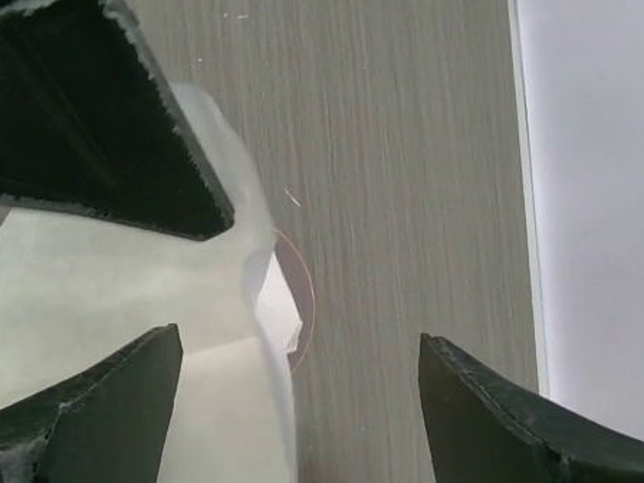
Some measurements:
- How far is the spot at (164, 147) from where the picture was taken in m? Round it.
- 0.14 meters
- How far is the spot at (557, 160) from where the picture was taken in m? Round it.
- 0.73 meters
- How far is the spot at (518, 355) from where the picture was taken in m? Round it.
- 0.70 meters
- How far is the spot at (450, 259) from where the picture was taken in m? Round it.
- 0.67 meters
- How far is the spot at (189, 81) from where the picture was taken in m? Round it.
- 0.54 meters
- How far is the spot at (55, 390) from where the picture was taken in m? Round it.
- 0.10 meters
- Distance, the spot at (164, 147) to the spot at (518, 355) in m? Round it.
- 0.65 meters
- depth of the spot at (189, 259)
(Unit: m) Round it.
- 0.16 meters
